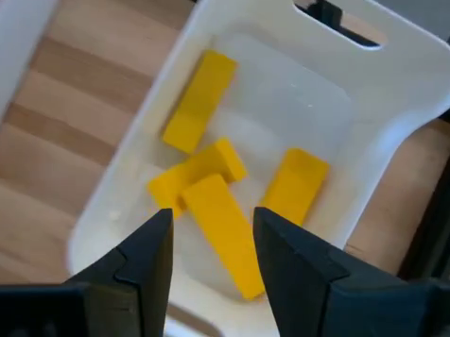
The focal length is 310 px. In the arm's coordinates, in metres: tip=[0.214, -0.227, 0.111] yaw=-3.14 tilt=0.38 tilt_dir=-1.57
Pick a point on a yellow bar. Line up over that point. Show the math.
Yellow bar: pixel (224, 237)
Spot straight below the gripper: (202, 199)
Error right in the image ≈ 0.016 m
Error up in the image ≈ -0.027 m
Image right, in the arm's axes = (cos(yaw), sin(yaw)) = (cos(-3.14), sin(-3.14)) = (-1.000, -0.002)
Image up, in the arm's axes = (-sin(yaw), cos(yaw)) = (0.002, -1.000)
Move = error right × image right + error up × image up = 0.016 × (-1.000, -0.002) + (-0.027) × (0.002, -1.000) = (-0.016, 0.027) m
New position = tip + move = (0.214, -0.227) + (-0.016, 0.027) = (0.198, -0.200) m
Length of the move = √((-0.016)² + 0.027²) = 0.031 m
Already lined up (within 0.02 m)? 0.031 ≥ 0.02, so no
